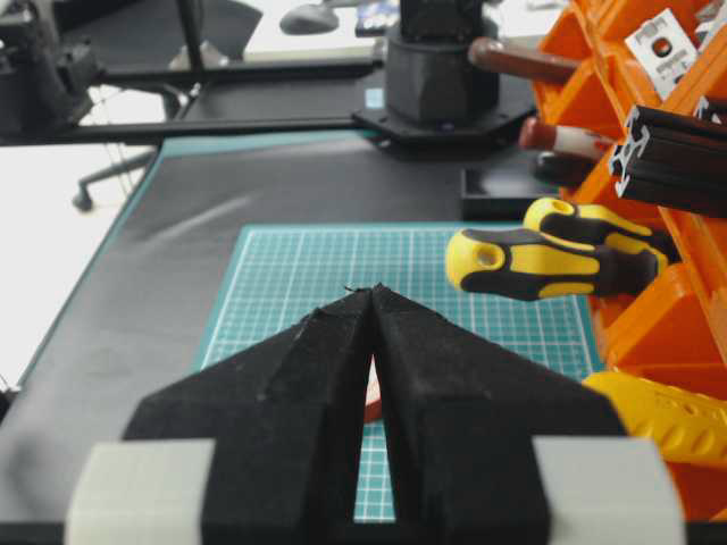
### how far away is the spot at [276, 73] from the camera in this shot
0.849 m

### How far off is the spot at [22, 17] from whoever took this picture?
0.726 m

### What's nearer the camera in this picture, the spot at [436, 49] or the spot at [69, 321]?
the spot at [69, 321]

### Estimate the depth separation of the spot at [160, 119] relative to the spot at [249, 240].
0.207 m

